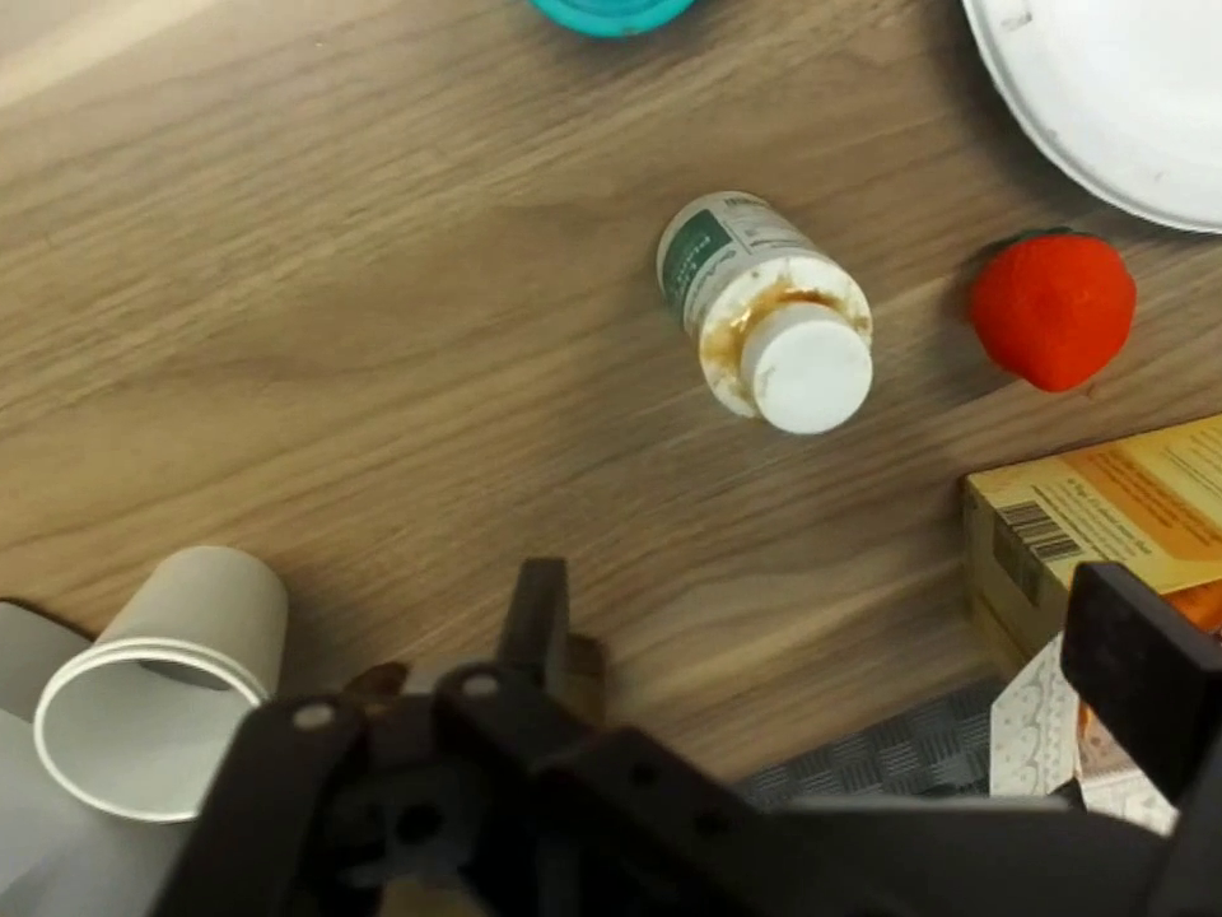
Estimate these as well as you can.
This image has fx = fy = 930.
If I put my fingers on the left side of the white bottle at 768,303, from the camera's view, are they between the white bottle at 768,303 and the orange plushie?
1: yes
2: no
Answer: 2
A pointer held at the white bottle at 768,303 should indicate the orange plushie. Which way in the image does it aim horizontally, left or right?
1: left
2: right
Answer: 2
